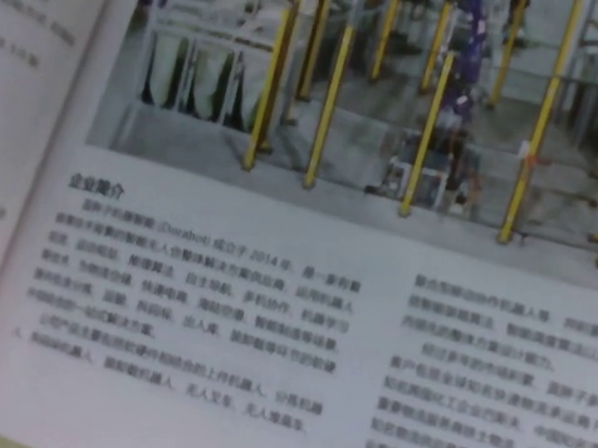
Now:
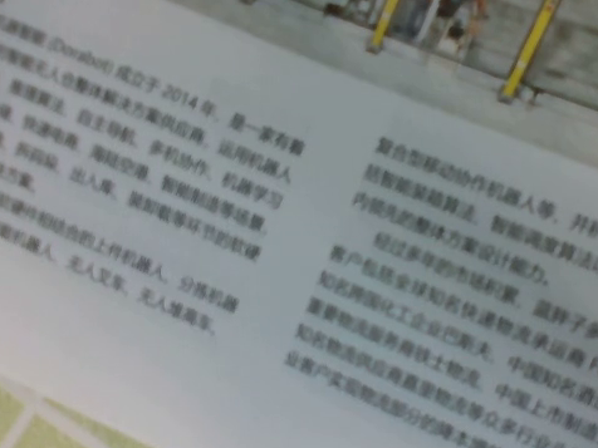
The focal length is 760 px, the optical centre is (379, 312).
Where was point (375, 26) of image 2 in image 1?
[402, 199]
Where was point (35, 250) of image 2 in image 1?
[158, 382]
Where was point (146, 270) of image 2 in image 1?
[248, 389]
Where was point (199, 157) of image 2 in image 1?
[281, 300]
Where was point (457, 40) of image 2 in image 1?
[463, 205]
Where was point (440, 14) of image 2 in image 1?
[448, 188]
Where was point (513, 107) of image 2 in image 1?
[508, 247]
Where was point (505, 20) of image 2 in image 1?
[494, 189]
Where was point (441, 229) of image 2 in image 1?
[470, 336]
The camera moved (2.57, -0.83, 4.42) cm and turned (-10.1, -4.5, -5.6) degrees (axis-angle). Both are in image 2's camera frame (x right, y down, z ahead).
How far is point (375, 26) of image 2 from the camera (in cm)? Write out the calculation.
Same point in image 1: (402, 199)
Lens distortion: small
With the camera's turn undone = (402, 199) rotated by (10.1, 4.5, 5.6) degrees = (483, 62)
Parallax in x = 483 - 375 = 108 px
Pixels from centre = 483 - 379 = 104 px
Depth = (focal length * move right - pixels from centre * move ahead) / parallax = (760 * 2.57 - 104 * 4.42) / 108 = (1953.2 - 459.68) / 108 = 1493.52 / 108 = 13.8 cm
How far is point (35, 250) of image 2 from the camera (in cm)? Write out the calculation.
Same point in image 1: (158, 382)
Lens distortion: small
With the camera's turn undone = (158, 382) rotated by (10.1, 4.5, 5.6) degrees = (222, 229)
Parallax in x = 222 - 35 = 187 px
Pixels from centre = 222 - 379 = -157 px
Depth = (focal length * move right - pixels from centre * move ahead) / parallax = (760 * 2.57 - (-157) * 4.42) / 187 = (1953.2 - (-693.94)) / 187 = 2647.14 / 187 = 14.2 cm
